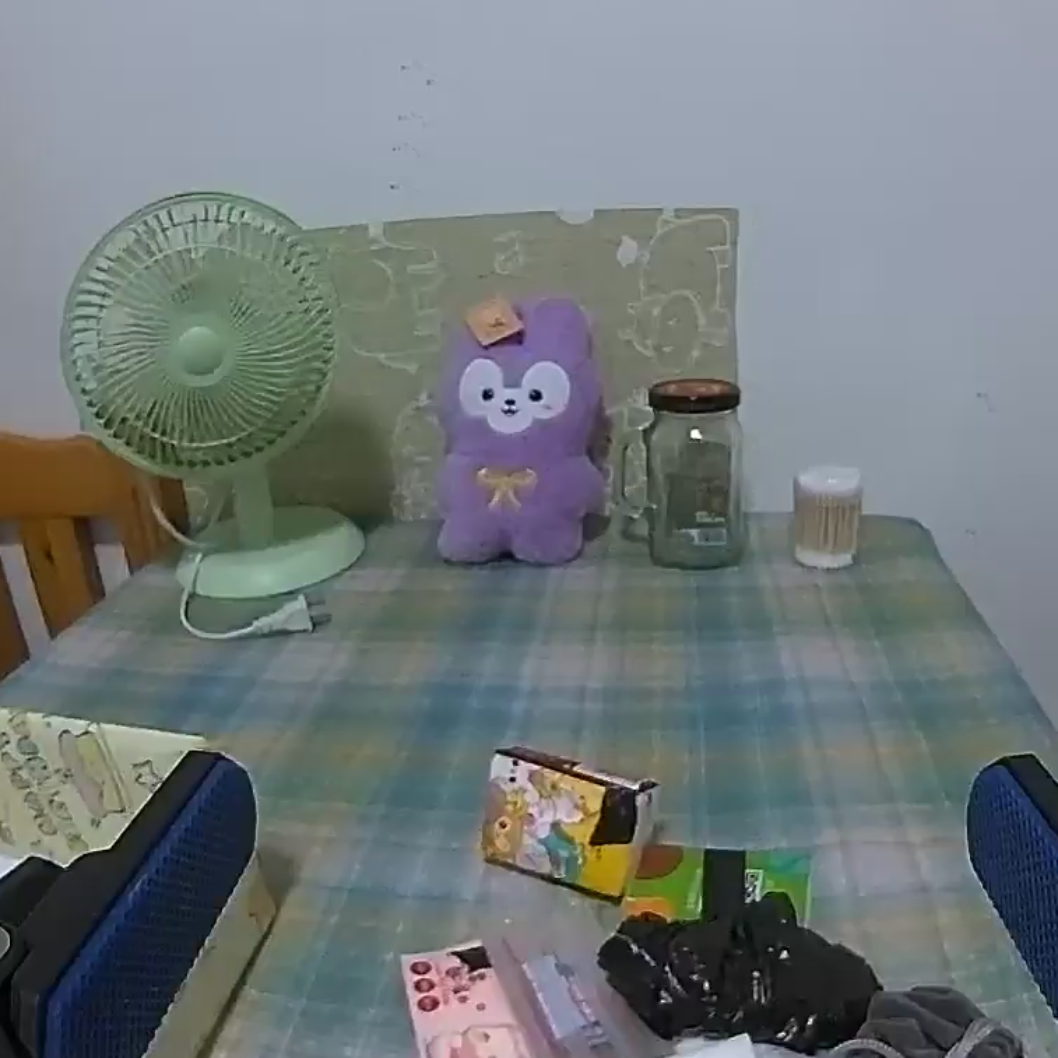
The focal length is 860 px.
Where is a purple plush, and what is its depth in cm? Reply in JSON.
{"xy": [519, 408], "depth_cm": 68.7}
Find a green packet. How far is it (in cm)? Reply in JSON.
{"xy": [674, 882], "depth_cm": 33.0}
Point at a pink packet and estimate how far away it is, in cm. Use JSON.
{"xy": [473, 1053], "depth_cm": 26.2}
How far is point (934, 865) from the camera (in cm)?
35.3
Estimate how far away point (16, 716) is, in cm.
30.8
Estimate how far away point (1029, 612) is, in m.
0.808
